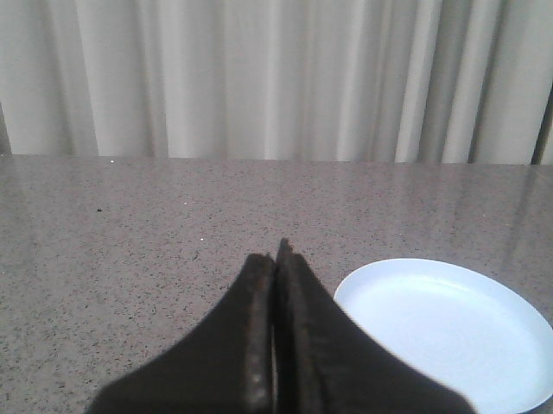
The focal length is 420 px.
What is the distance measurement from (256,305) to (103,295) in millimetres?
381

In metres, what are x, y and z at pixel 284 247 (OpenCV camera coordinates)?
(0.002, 0.018, 0.127)

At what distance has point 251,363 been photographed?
0.067 m

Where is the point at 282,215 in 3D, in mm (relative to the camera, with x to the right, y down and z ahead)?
(7, 38, 580)

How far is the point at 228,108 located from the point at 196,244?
12.71 inches

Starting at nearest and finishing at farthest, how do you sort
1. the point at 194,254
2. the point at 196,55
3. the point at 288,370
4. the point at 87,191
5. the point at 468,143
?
the point at 288,370 < the point at 194,254 < the point at 87,191 < the point at 196,55 < the point at 468,143

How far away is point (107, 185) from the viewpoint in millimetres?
661

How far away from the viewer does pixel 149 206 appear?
1.956 feet

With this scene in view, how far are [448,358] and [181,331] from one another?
0.744 feet

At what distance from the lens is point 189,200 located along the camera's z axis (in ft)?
2.026

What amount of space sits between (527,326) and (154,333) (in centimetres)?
33.2

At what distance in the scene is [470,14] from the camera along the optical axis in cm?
68.0

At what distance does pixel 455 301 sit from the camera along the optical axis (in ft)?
1.375

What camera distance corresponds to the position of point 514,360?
34.9 cm

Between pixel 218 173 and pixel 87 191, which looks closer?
pixel 87 191

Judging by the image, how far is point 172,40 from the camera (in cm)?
68.3

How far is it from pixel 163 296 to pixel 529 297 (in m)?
0.363

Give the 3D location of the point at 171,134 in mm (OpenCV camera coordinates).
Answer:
(-190, -97, 761)

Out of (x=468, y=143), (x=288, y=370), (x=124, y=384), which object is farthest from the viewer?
(x=468, y=143)

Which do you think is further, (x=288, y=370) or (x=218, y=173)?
(x=218, y=173)

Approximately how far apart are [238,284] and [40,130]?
79.2 centimetres

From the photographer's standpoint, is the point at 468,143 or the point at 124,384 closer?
the point at 124,384

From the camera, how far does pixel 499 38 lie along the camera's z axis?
707 millimetres
